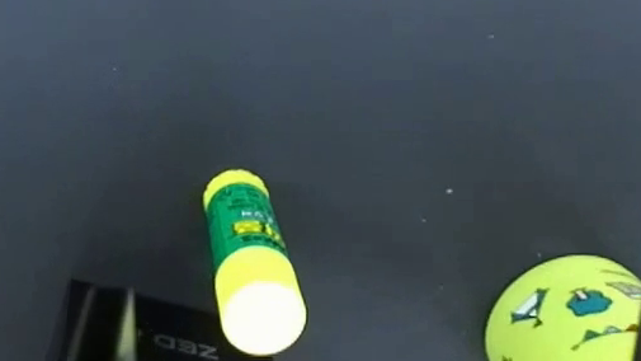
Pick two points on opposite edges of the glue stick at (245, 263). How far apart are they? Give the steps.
Real span ≈ 2.8 cm
Opposite edges: (215, 269), (287, 255)
Span in pixels = √((287 − 215)² + (269 − 255)²) = 73 px
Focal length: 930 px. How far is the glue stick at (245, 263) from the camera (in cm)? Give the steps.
Distance from the camera = focal length × real span ÷ span in pixels = 930 × 2.8 ÷ 73 = 35.7 cm
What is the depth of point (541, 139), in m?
0.44
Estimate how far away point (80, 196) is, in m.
0.43
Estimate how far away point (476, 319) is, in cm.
47.4
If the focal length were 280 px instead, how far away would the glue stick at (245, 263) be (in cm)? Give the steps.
Distance from the camera = focal length × real span ÷ span in pixels = 280 × 2.8 ÷ 73 = 10.7 cm
